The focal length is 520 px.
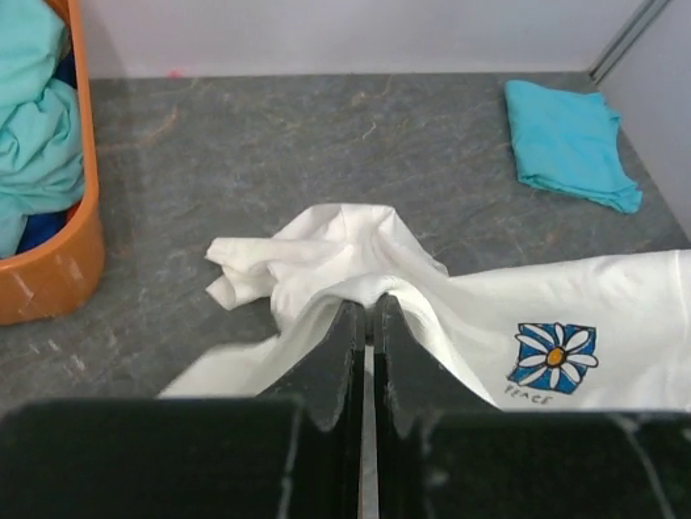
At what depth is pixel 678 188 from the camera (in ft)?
2.785

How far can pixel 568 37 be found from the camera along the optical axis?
876 millimetres

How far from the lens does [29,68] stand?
0.525 metres

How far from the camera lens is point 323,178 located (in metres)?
0.706

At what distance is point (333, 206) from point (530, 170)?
324 millimetres

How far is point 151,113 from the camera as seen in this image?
691 mm

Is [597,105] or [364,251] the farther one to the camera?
[597,105]

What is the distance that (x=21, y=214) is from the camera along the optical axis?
20.07 inches

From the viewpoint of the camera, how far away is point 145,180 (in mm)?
645

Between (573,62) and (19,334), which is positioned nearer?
(19,334)

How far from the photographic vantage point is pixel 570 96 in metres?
0.866

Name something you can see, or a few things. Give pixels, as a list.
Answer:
- blue t-shirt (46, 230)

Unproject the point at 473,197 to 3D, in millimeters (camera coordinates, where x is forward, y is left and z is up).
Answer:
(748, -189, 91)

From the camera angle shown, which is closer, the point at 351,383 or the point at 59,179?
the point at 351,383

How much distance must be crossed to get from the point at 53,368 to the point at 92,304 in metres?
0.074

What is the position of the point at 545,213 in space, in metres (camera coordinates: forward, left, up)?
(0.766, -0.306, 0.070)

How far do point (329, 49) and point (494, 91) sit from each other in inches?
11.80

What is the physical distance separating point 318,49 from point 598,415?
80.2cm
